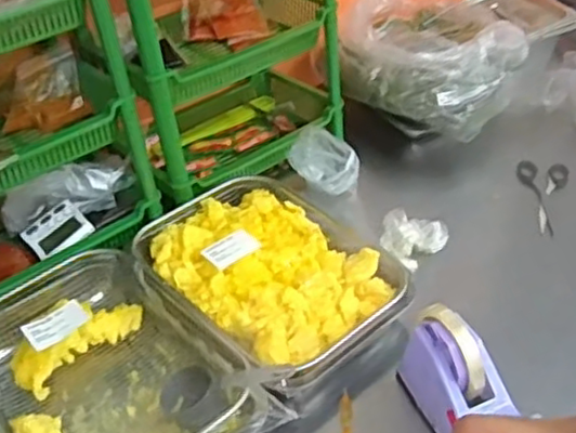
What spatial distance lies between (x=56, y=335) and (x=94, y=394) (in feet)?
0.234

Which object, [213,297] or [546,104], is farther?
[546,104]

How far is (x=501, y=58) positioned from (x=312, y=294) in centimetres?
49.1

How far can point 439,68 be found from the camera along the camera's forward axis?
3.289 feet

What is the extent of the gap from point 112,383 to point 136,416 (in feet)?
0.174

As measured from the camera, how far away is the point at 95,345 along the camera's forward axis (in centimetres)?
77.7

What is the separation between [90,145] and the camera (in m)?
0.798

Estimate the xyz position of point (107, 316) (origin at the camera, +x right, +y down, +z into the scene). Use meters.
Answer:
(-0.192, 0.107, 0.777)

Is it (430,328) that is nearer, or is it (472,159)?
(430,328)

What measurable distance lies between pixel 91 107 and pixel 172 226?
17.1 centimetres

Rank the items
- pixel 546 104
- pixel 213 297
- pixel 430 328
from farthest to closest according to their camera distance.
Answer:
1. pixel 546 104
2. pixel 213 297
3. pixel 430 328

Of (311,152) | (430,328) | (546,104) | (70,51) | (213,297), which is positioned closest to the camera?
(430,328)

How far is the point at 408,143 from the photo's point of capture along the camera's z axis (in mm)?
1111

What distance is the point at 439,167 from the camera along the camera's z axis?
1089mm

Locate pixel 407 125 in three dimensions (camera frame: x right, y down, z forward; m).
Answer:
(0.179, -0.136, 1.062)

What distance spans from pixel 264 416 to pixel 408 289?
228 mm

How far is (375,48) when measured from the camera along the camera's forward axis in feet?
3.410

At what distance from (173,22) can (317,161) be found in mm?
279

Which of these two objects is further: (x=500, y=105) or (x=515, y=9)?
(x=515, y=9)

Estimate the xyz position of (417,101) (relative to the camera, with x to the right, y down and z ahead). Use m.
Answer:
(0.184, -0.164, 1.011)

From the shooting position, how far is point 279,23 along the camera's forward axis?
1.034 m

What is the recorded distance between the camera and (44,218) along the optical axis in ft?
2.890

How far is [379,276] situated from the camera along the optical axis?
0.802 m
